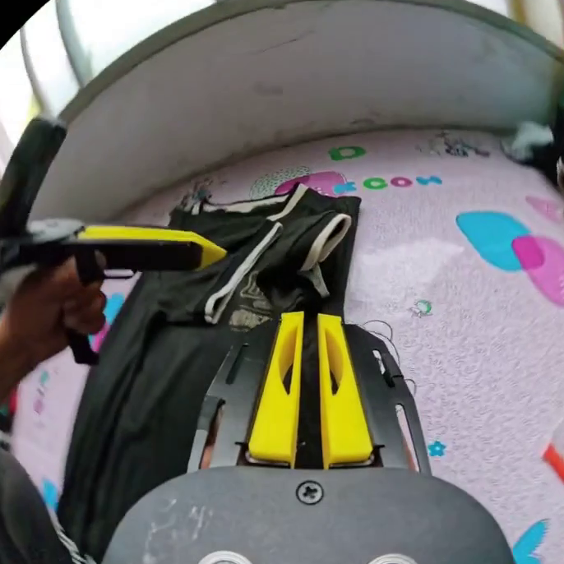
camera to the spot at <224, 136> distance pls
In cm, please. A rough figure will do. Approx. 68 centimeters.
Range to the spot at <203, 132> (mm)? Approx. 660 millimeters.
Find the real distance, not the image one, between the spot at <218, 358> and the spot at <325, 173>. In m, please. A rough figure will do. Approx. 0.46 meters.
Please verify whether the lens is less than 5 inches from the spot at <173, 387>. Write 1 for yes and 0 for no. 0
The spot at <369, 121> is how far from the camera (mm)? Approx. 624 millimeters.
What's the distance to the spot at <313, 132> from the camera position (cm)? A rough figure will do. Approx. 67 centimeters.
